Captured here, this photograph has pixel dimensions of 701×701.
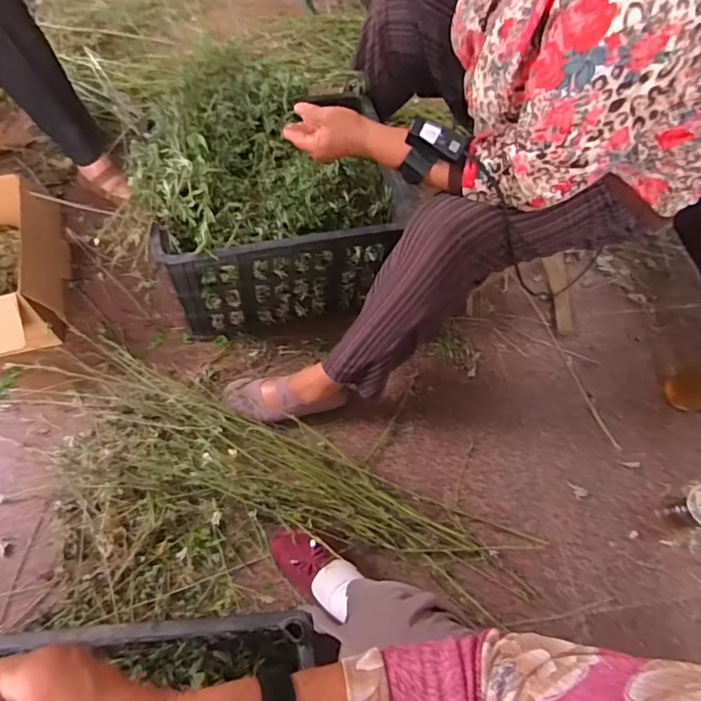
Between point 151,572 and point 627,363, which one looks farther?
point 627,363

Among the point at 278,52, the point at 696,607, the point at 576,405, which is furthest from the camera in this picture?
the point at 278,52

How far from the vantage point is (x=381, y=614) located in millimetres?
418

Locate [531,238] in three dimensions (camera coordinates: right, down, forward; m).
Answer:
(0.247, -0.153, 0.701)

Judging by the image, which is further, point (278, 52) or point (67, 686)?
point (278, 52)

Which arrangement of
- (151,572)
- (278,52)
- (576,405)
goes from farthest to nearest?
1. (278,52)
2. (576,405)
3. (151,572)

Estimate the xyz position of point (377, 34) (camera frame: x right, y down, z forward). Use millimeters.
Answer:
(47, -594, 959)

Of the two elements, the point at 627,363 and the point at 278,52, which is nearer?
the point at 627,363

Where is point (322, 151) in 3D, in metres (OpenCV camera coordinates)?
(-0.041, -0.272, 0.685)

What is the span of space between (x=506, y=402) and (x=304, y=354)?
16.89 inches

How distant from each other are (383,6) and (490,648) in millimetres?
1019

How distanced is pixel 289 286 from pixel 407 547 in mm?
524

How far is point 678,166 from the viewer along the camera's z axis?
0.732 meters

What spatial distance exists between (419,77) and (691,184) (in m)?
0.541

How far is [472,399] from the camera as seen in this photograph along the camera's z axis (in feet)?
3.307

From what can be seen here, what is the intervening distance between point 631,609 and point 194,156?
1.070 meters

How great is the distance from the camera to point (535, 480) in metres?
0.938

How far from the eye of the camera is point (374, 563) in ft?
2.712

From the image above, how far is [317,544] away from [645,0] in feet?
2.560

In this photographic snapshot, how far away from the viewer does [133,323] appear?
1.012 metres

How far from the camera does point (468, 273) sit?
0.690 m

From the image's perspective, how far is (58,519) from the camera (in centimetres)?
80.6

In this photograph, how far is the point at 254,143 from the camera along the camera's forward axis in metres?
0.945
